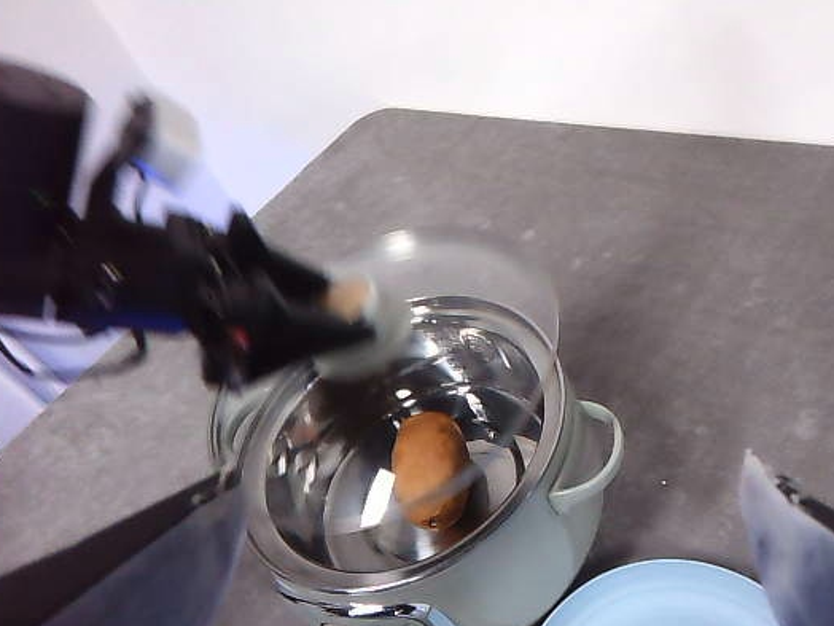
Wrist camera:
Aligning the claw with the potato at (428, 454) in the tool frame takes 4.8 cm to the left and 17.7 cm down.
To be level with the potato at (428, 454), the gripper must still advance 32.2 cm.
